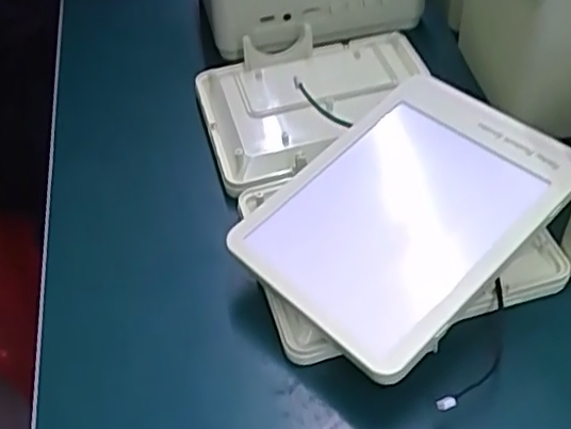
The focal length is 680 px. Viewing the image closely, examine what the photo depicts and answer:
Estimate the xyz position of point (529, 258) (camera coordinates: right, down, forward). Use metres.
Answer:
(0.110, 0.020, 0.307)

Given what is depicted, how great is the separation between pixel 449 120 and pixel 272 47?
0.154 meters

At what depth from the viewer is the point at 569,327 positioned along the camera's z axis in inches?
11.96

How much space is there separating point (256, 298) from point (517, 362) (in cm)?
12.0

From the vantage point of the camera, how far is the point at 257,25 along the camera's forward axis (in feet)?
1.349

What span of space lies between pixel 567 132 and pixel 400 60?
0.101 metres

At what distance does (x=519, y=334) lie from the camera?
0.300 m

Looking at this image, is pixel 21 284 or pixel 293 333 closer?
pixel 293 333

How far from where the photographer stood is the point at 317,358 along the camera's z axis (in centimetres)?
29.4

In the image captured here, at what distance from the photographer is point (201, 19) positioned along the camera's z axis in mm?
423

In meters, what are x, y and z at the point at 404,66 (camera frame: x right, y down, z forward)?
(0.069, -0.086, 0.396)

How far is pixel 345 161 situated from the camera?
1.056 feet

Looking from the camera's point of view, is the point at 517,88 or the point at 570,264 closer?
the point at 570,264

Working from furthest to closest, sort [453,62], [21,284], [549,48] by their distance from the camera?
[21,284] > [453,62] > [549,48]

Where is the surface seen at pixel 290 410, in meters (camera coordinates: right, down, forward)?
(0.002, 0.081, 0.282)

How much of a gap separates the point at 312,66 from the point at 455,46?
0.105 meters

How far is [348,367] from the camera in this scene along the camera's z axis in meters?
0.299

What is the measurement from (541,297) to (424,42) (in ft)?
0.635

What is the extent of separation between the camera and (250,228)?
0.303 metres

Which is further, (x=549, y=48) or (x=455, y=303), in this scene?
(x=549, y=48)

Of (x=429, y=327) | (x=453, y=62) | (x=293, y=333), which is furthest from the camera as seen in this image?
(x=453, y=62)

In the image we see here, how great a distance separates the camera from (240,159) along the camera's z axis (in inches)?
13.84
